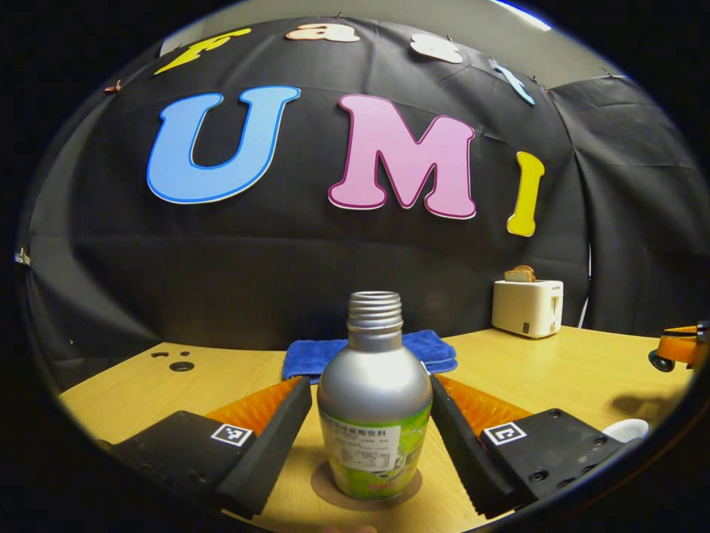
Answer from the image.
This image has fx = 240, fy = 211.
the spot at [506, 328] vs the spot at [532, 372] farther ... The spot at [506, 328].
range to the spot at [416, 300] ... 50 centimeters.
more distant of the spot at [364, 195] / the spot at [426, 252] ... The spot at [426, 252].
